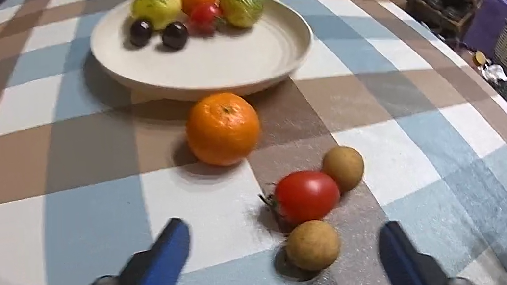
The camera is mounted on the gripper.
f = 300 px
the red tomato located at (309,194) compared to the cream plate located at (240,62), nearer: red tomato
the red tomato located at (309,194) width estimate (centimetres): 3.8
